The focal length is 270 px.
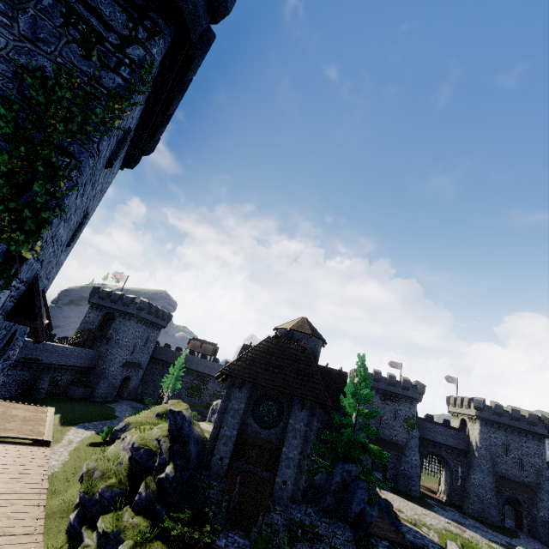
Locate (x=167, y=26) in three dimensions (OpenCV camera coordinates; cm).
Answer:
(-318, -740, 818)

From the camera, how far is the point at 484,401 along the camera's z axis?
4738 centimetres

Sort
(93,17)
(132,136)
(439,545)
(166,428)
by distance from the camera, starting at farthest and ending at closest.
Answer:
(439,545), (166,428), (132,136), (93,17)

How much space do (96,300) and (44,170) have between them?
52556mm

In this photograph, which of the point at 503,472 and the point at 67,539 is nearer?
the point at 67,539

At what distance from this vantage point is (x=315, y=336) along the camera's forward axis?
30.4 meters

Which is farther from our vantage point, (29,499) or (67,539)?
(67,539)

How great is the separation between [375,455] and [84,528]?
15834 millimetres

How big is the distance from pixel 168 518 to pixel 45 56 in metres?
17.7

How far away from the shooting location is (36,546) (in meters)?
6.39

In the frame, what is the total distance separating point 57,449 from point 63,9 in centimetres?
3093

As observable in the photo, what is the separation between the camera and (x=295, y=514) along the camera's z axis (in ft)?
47.3

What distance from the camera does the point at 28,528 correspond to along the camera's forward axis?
684cm

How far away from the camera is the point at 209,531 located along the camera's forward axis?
13.0m

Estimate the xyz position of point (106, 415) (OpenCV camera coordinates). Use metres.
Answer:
(-22.24, 18.72, 36.41)

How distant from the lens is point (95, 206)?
13.7 m

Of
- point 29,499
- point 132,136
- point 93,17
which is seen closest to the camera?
point 93,17

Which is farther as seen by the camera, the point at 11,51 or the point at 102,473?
the point at 102,473

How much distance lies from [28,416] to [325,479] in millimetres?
15976

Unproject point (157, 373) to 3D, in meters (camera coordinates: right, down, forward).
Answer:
(-24.93, 21.09, 58.44)

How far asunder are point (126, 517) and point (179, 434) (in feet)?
14.0

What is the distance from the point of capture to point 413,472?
146 ft

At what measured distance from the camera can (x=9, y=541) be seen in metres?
6.31
